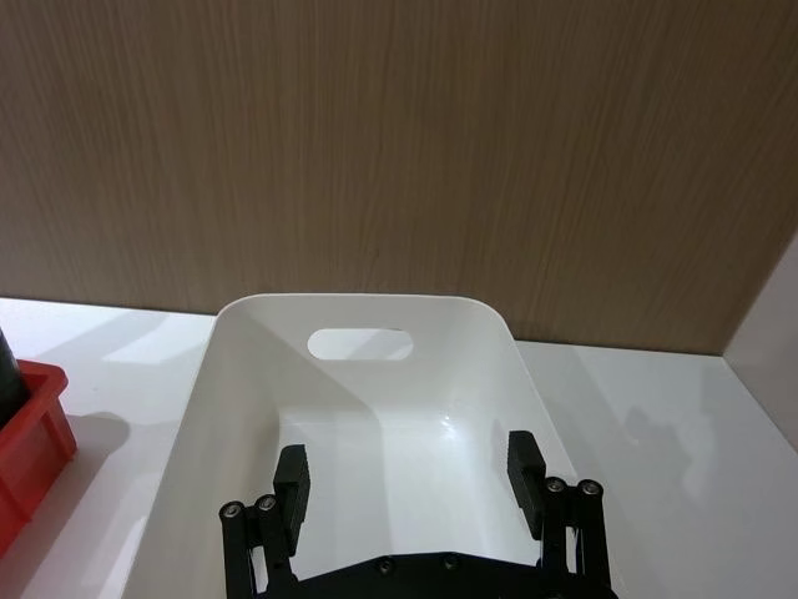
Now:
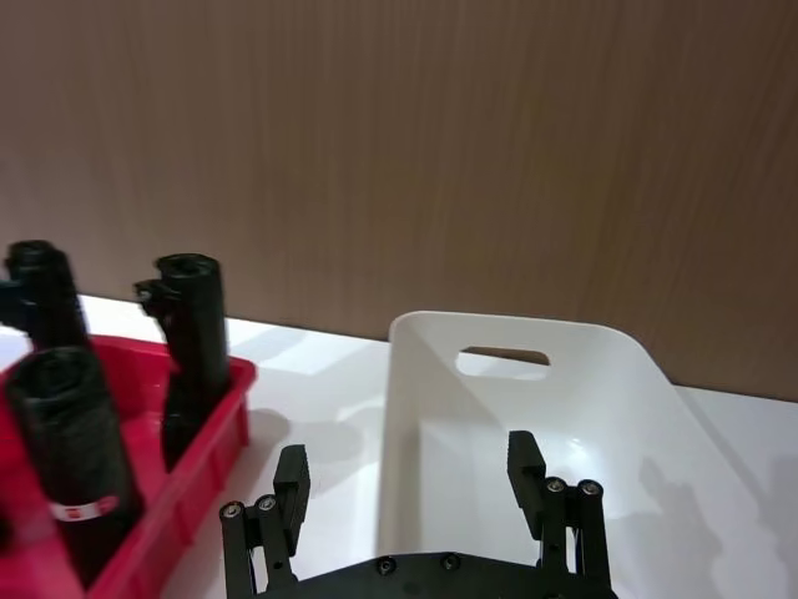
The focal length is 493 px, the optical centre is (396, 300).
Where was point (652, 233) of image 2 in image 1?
[526, 188]
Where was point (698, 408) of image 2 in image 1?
[581, 366]
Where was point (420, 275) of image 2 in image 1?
[283, 245]
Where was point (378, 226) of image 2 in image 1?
[226, 192]
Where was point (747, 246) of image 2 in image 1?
[624, 198]
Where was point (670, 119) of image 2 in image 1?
[534, 57]
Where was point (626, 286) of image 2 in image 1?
[505, 246]
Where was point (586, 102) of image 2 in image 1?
[440, 39]
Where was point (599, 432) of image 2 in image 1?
[469, 409]
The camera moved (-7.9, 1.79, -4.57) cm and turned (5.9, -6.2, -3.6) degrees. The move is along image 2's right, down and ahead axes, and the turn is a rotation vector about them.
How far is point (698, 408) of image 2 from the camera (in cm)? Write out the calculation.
Same point in image 1: (581, 366)
Lens distortion: small
Without the rotation = (581, 366) rotated by (-5.9, 6.2, 3.6) degrees = (643, 437)
Parallax in x = 643 - 698 = -55 px
Pixels from centre = 643 - 396 = 247 px
Depth = (focal length * move right - pixels from centre * move ahead) / parallax = (493 * (-7.9) - 247 * (-4.57)) / (-55) = (-3894.7 - (-1128.79)) / (-55) = -2765.91 / (-55) = 50.3 cm
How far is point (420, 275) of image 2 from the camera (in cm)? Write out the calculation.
Same point in image 1: (283, 245)
Lens distortion: small
Without the rotation = (283, 245) rotated by (-5.9, 6.2, 3.6) degrees = (341, 291)
Parallax in x = 341 - 420 = -79 px
Pixels from centre = 341 - 396 = -55 px
Depth = (focal length * move right - pixels from centre * move ahead) / parallax = (493 * (-7.9) - (-55) * (-4.57)) / (-79) = (-3894.7 - 251.35) / (-79) = -4146.05 / (-79) = 52.5 cm
